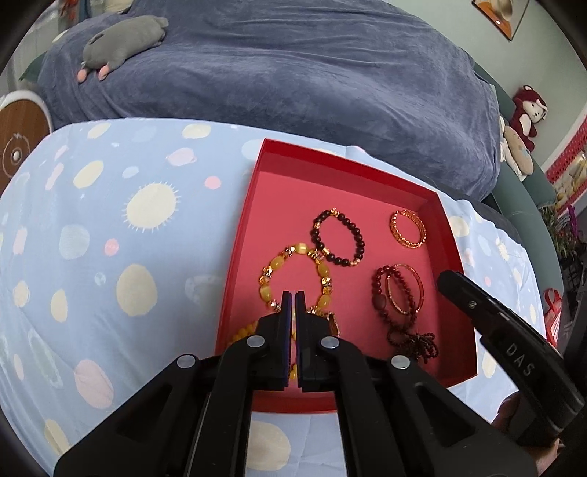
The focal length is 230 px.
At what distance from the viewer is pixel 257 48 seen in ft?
2.280

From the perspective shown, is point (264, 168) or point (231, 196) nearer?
point (231, 196)

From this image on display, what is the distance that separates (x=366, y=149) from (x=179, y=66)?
28.78 inches

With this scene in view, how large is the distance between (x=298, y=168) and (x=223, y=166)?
9.3 cm

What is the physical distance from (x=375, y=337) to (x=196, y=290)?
0.562 feet

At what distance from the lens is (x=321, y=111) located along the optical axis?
650mm

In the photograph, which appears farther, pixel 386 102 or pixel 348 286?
pixel 386 102

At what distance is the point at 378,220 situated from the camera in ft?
0.896

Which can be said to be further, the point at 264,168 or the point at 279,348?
the point at 264,168

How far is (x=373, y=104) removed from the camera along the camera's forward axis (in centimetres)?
65.6

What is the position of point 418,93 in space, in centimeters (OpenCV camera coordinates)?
(60.8, -70.8, 81.3)

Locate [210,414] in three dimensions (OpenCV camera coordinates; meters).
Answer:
(-0.022, 0.047, 0.043)

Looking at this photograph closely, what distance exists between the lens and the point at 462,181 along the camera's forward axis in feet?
2.733

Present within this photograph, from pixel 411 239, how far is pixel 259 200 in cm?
20.0

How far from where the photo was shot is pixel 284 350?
7.7cm

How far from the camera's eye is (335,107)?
0.645 metres

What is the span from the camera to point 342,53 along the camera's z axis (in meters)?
0.737
